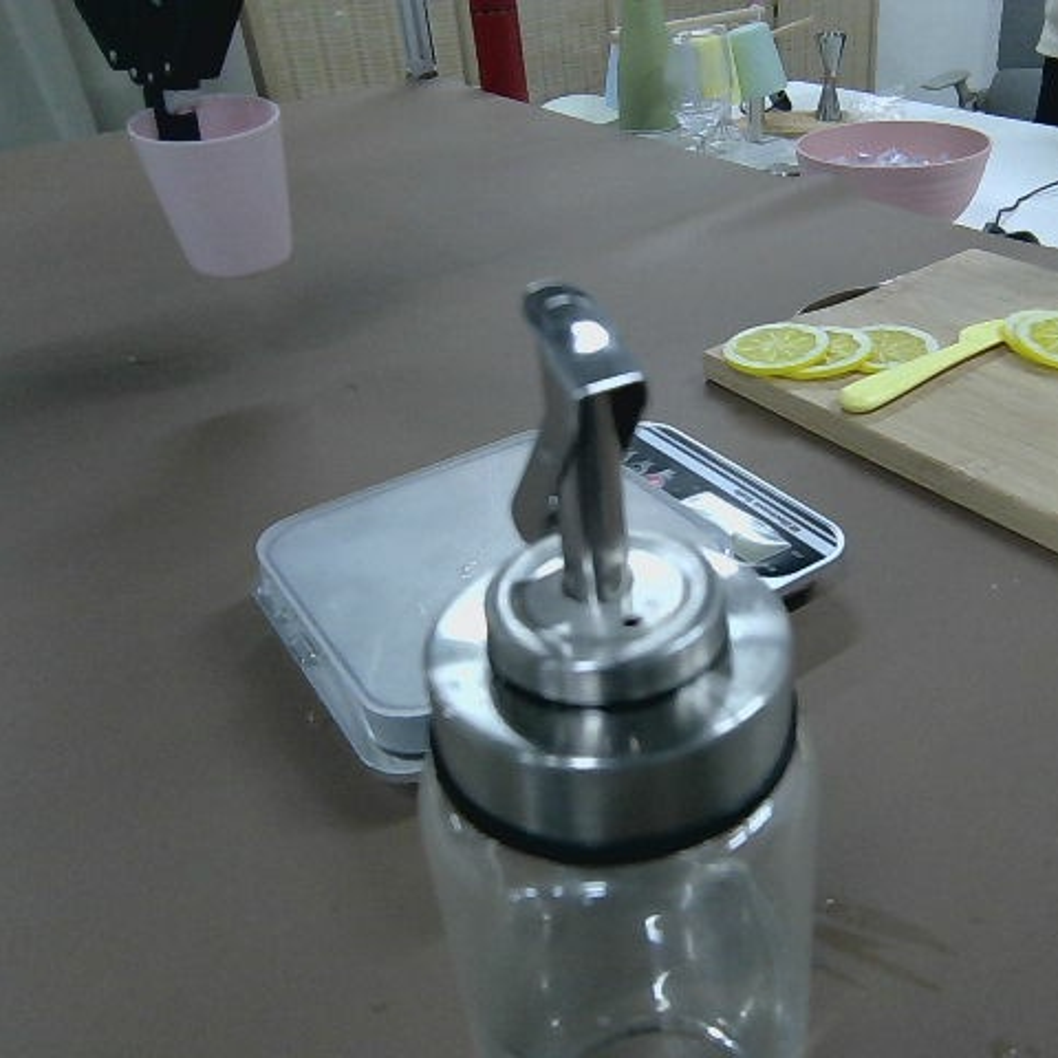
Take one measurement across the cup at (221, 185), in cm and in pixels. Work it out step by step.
Physical span ≈ 6.9 cm
Edge pixels: (157, 193), (284, 179)
Span in pixels = sqrt((284 - 157)^2 + (193 - 179)^2) = 128 px
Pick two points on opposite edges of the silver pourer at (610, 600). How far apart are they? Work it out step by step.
Physical span ≈ 6.8 cm
Edge pixels: (610, 325), (610, 858)
Span in pixels = 858 - 325 = 533 px
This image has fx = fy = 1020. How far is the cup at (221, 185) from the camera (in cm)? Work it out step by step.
Distance = focal length * physical span / span in pixels = 1020 * 6.9 / 128 = 55.0 cm
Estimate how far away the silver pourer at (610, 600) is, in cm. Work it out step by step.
Distance = focal length * physical span / span in pixels = 1020 * 6.8 / 533 = 13.0 cm
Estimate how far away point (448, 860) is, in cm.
14.2
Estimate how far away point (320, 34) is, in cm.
182.9
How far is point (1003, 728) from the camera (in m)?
0.345
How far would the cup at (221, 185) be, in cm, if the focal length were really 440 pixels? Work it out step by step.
Distance = focal length * physical span / span in pixels = 440 * 6.9 / 128 = 23.7 cm
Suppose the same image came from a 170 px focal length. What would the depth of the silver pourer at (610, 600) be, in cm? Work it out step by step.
Distance = focal length * physical span / span in pixels = 170 * 6.8 / 533 = 2.2 cm
